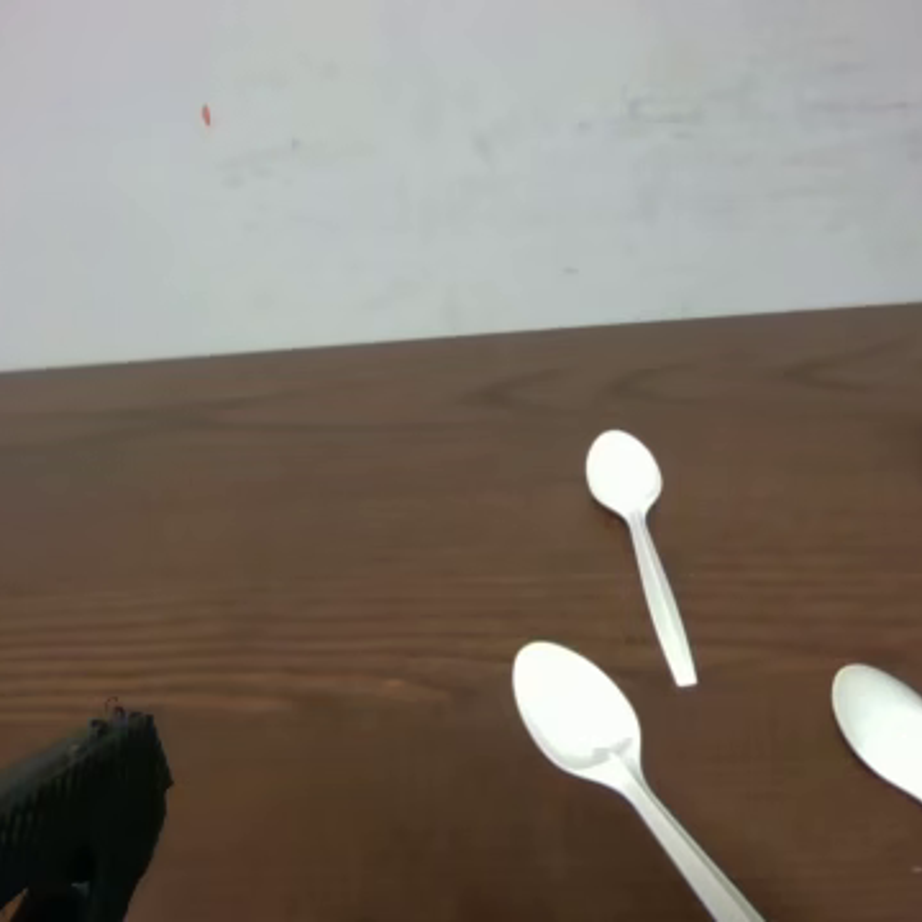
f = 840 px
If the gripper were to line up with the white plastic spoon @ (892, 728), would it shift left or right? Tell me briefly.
Right, judging by the image.
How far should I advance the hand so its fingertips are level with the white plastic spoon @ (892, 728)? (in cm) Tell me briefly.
14.7 cm from the fingertips.
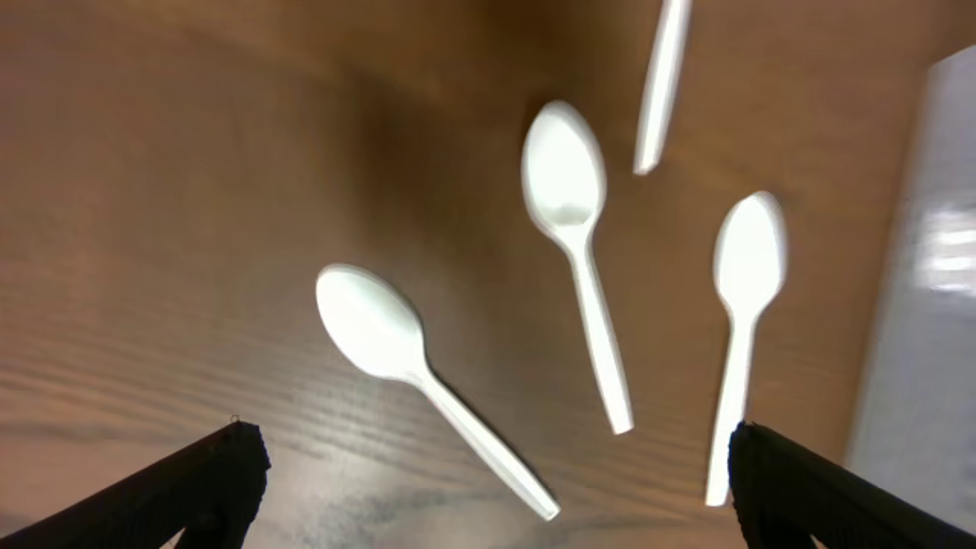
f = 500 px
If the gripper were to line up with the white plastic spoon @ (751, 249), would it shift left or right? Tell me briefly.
Right, judging by the image.
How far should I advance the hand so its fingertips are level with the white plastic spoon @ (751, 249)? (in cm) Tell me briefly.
17.3 cm from the fingertips.
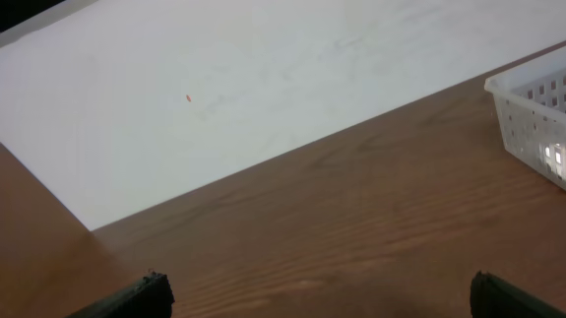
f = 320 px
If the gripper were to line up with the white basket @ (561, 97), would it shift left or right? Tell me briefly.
Right, judging by the image.
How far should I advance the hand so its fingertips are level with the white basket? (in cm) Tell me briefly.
29.2 cm from the fingertips.
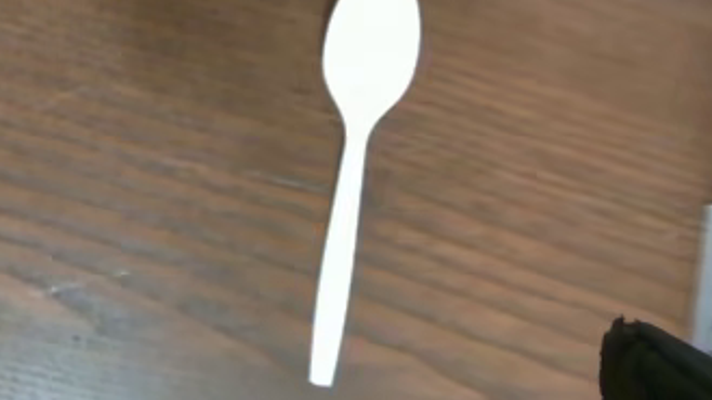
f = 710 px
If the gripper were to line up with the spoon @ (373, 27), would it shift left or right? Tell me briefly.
Right, judging by the image.
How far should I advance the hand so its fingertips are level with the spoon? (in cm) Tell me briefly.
20.7 cm from the fingertips.
